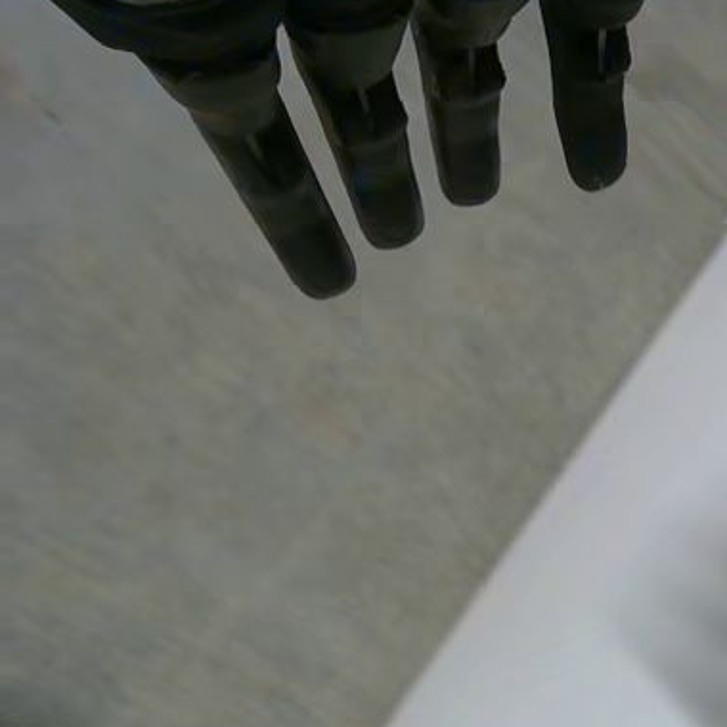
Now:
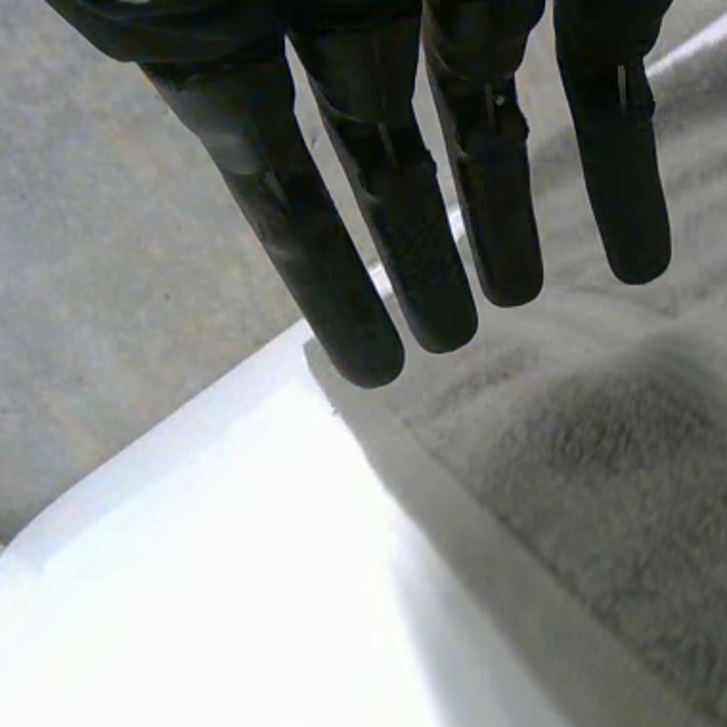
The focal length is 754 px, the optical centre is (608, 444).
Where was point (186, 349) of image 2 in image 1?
[416, 606]
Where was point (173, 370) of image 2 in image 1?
[409, 632]
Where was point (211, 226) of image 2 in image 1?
[407, 476]
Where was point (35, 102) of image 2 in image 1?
[226, 420]
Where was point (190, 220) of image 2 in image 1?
[386, 478]
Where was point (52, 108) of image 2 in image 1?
[241, 419]
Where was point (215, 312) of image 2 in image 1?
[433, 560]
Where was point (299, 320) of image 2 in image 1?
[515, 539]
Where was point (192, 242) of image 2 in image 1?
[393, 498]
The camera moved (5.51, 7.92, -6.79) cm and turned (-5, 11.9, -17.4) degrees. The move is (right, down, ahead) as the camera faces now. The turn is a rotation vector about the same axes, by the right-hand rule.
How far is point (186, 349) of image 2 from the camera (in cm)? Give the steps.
In image 1: (416, 606)
Lens distortion: small
Corrected for the turn = (416, 606) rotated by (5, -11.9, 17.4) degrees = (209, 456)
Shift in y = 456 - 349 = 107 px
Pixels from centre = 456 - 444 = 12 px
Depth = (focal length * move down - pixels from centre * move ahead) / shift = (754 * 7.92 - 12 * (-6.79)) / 107 = (5971.68 - (-81.48)) / 107 = 6053.16 / 107 = 56.6 cm
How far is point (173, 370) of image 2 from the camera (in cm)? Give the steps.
In image 1: (409, 632)
Lens distortion: small
Corrected for the turn = (409, 632) rotated by (5, -11.9, 17.4) degrees = (193, 480)
Shift in y = 480 - 370 = 110 px
Pixels from centre = 480 - 444 = 36 px
Depth = (focal length * move down - pixels from centre * move ahead) / shift = (754 * 7.92 - 36 * (-6.79)) / 110 = (5971.68 - (-244.44)) / 110 = 6216.12 / 110 = 56.5 cm
